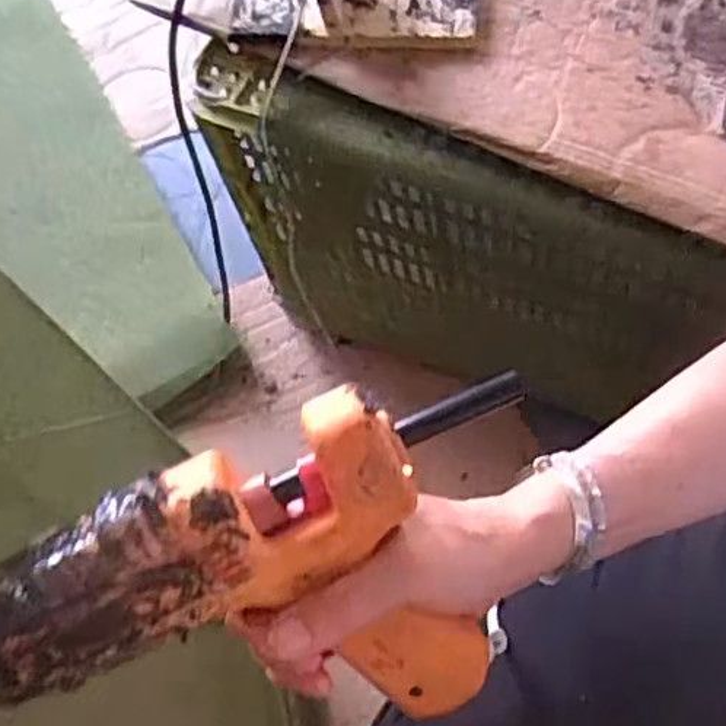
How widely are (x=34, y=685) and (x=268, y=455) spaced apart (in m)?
0.64

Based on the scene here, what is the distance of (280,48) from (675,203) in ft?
1.15

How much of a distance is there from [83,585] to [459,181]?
481 mm

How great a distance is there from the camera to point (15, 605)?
0.922 ft

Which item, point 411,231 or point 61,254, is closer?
point 411,231

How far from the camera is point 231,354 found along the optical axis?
3.118ft

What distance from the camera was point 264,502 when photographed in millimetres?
294

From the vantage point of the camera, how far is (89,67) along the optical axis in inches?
48.08

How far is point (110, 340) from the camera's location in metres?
0.99

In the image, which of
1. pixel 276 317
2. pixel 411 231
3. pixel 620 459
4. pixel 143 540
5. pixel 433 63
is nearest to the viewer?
pixel 143 540

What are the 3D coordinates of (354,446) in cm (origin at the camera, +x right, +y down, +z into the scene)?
(-0.1, 2.8, 28.2)

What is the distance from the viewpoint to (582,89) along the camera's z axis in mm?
656

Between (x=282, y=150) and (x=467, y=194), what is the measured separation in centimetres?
17.2

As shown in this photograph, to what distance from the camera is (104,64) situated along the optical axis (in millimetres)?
1217

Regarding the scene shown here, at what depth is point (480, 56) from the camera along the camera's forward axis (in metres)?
0.69

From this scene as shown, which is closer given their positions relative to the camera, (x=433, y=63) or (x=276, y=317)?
(x=433, y=63)

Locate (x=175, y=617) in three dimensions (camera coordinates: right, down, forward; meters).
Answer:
(-0.061, 0.087, 0.293)

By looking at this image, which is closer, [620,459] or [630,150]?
[620,459]

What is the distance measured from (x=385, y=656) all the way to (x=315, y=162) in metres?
0.51

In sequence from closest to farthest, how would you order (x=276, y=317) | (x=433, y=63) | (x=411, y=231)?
(x=433, y=63), (x=411, y=231), (x=276, y=317)

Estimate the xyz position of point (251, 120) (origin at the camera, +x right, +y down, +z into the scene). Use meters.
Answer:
(-0.083, -0.196, 0.734)

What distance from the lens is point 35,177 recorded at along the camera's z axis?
1117 mm

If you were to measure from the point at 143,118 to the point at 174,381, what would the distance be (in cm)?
39.9
